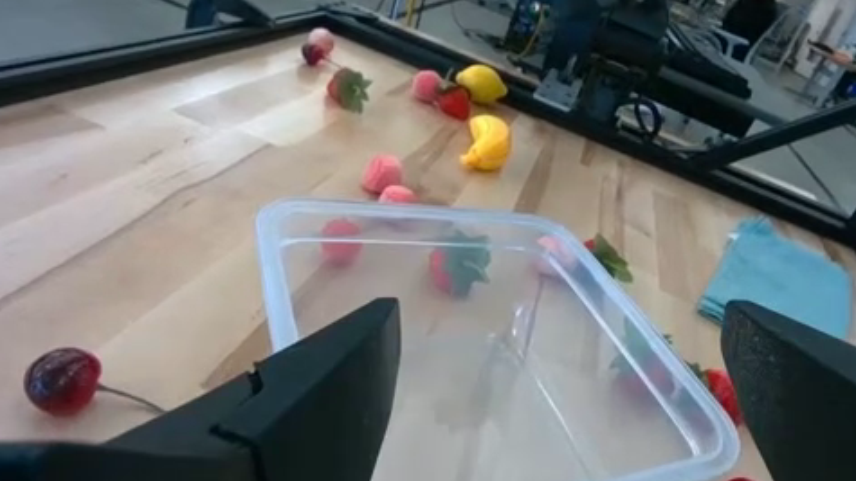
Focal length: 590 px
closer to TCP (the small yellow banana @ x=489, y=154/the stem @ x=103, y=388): the stem
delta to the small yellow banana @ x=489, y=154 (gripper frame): left 32 mm, down 71 mm, forward 438 mm
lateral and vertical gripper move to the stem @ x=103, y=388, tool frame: left 183 mm, down 94 mm
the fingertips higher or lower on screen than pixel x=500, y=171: lower
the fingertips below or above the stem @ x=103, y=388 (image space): above
